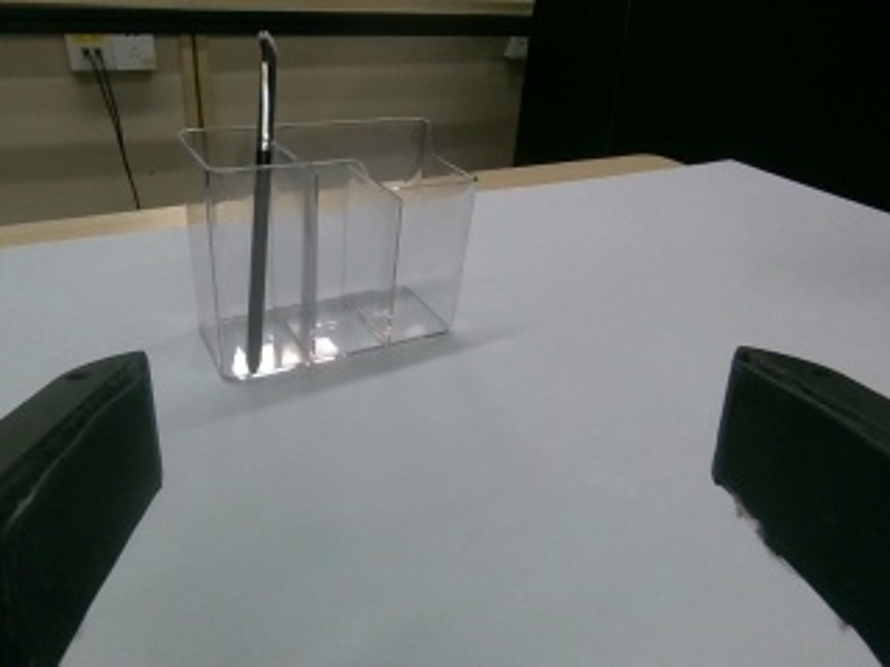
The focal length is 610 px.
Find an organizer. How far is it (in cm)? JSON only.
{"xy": [369, 199], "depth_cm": 26.2}
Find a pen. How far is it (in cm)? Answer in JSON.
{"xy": [266, 85], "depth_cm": 28.0}
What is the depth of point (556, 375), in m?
0.306
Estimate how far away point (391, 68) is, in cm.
164.5
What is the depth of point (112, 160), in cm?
138.4
